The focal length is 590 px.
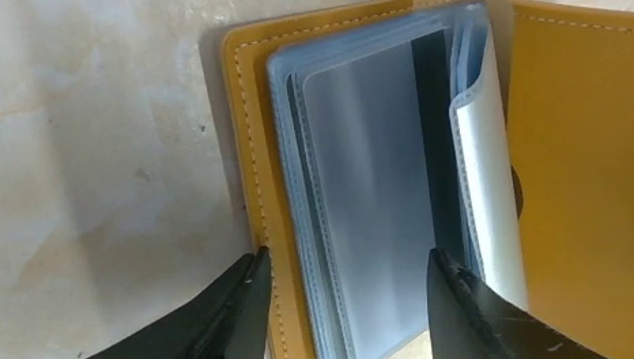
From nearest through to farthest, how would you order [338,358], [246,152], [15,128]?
[15,128]
[246,152]
[338,358]

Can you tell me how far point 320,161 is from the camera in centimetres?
14.6

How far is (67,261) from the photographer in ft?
0.425

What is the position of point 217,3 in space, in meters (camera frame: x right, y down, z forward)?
(-0.022, -0.039, 0.133)

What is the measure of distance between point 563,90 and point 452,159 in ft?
0.110

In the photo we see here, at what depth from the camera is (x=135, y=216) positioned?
13.5 centimetres

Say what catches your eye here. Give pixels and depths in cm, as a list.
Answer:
- pale card (485, 189): 14.2 cm

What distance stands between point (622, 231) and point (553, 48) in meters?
0.048

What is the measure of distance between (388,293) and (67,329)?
84mm

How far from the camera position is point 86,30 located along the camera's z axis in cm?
12.1

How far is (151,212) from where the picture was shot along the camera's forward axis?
0.448ft

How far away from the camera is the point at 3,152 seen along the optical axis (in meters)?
0.118

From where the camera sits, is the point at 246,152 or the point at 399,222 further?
the point at 399,222

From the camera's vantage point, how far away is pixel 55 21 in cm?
11.7

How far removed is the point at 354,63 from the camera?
146 mm

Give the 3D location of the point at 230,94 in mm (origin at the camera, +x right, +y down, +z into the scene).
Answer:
(-20, -19, 135)

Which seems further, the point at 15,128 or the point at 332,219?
the point at 332,219

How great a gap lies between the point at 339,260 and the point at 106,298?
5.8cm
